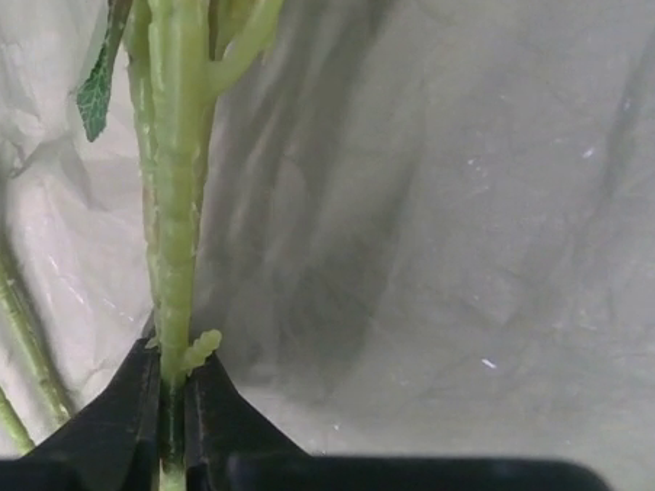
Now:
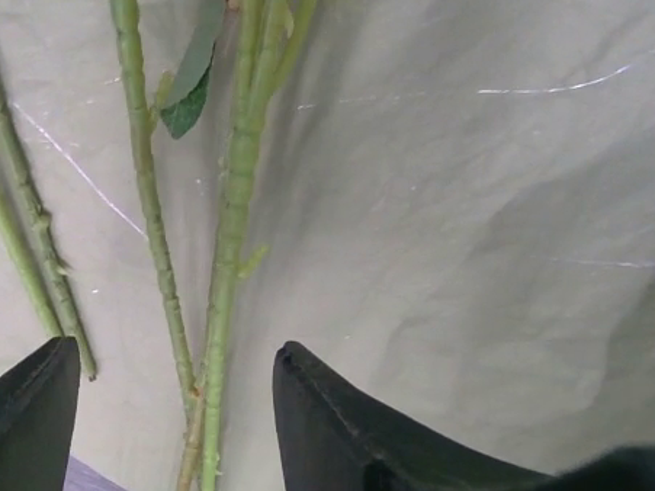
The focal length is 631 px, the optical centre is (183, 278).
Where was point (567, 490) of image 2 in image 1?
on the gripper
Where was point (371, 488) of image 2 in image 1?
on the gripper
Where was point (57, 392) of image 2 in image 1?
on the gripper
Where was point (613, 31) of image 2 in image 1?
out of view
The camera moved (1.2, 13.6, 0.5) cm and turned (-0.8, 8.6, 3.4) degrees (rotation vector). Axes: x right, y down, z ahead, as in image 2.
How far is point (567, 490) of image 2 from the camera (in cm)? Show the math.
Same point in image 1: it moves with the camera, so can't triangulate
Depth ≈ 4.0 cm
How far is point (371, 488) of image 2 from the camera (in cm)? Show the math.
Same point in image 1: it moves with the camera, so can't triangulate
Depth ≈ 7.2 cm
